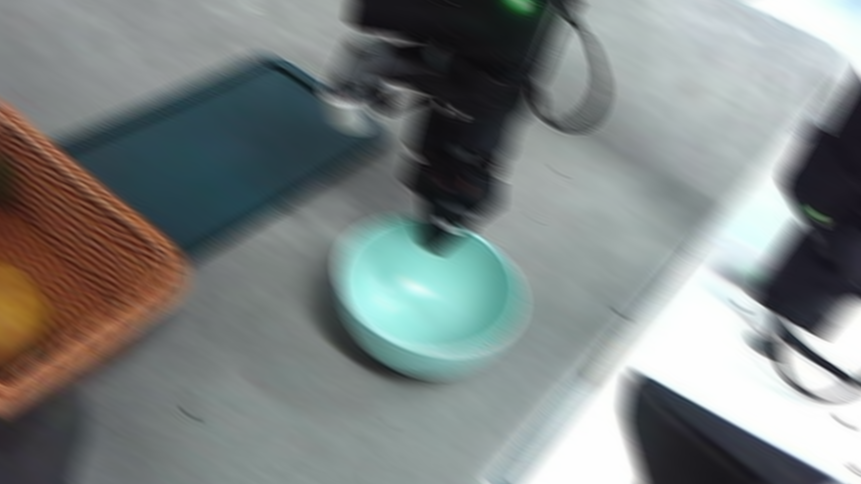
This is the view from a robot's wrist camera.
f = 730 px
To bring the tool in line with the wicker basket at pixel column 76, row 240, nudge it left.
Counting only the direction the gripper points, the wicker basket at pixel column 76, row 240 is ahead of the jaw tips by 34.7 cm.
